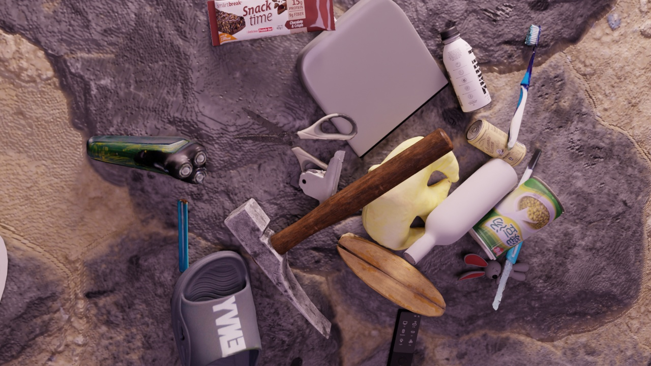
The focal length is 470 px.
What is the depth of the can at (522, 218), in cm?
67.1
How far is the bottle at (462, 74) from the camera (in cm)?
64.1
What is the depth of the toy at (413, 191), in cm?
64.6
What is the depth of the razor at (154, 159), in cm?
57.8
